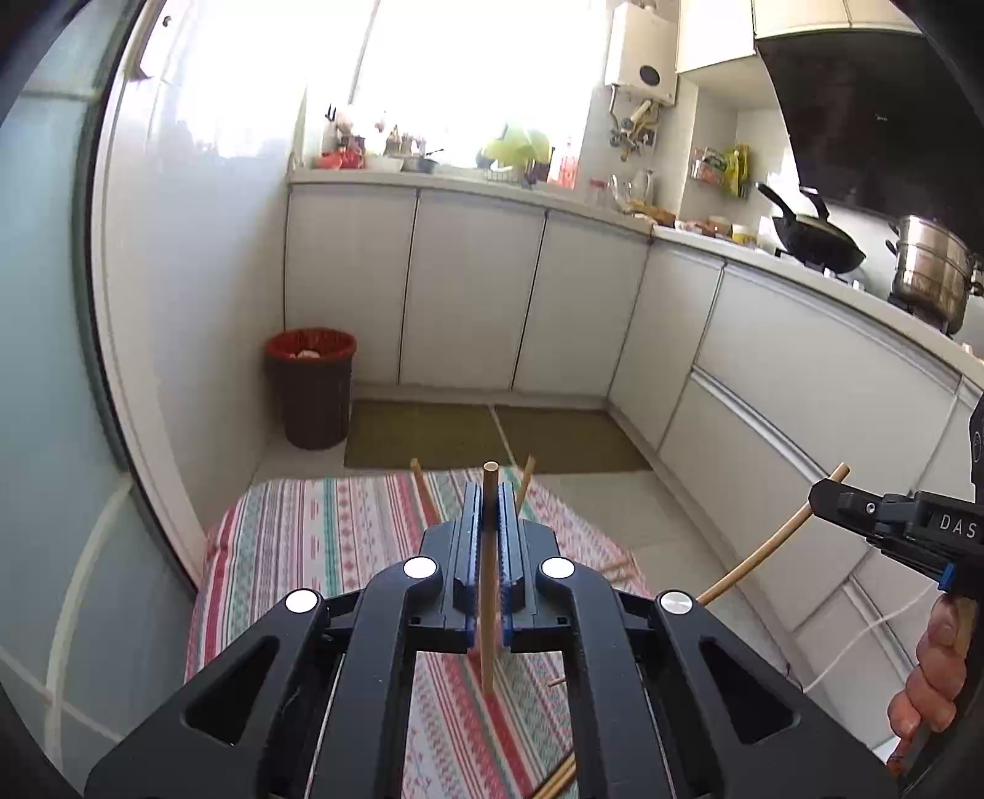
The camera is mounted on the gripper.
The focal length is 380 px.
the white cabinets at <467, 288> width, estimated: 38.5cm
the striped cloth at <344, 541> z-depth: 47.1cm
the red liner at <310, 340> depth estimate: 105.3cm
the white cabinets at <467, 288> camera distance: 115.1cm
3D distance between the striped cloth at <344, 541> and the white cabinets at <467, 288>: 88.2cm
